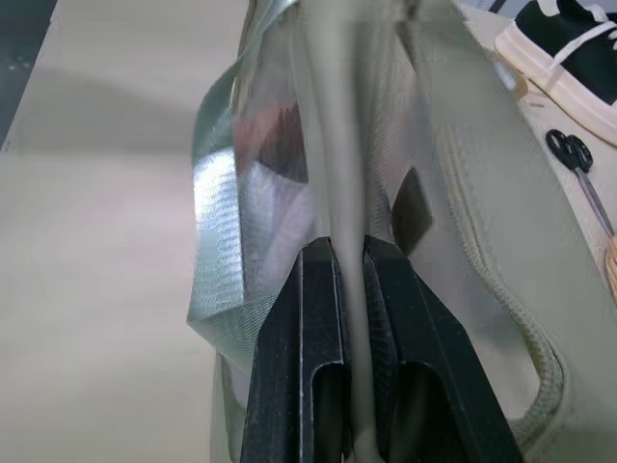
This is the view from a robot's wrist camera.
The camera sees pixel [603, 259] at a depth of 306 millimetres.
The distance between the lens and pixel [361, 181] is 89 millimetres.
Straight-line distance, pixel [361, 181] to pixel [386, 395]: 47 millimetres.
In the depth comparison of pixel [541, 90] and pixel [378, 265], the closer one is pixel [378, 265].
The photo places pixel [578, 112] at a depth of 483 millimetres.
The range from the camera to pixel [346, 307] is 72 millimetres.
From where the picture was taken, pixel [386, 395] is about 62 millimetres away.
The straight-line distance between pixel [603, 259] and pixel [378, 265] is 326 millimetres.
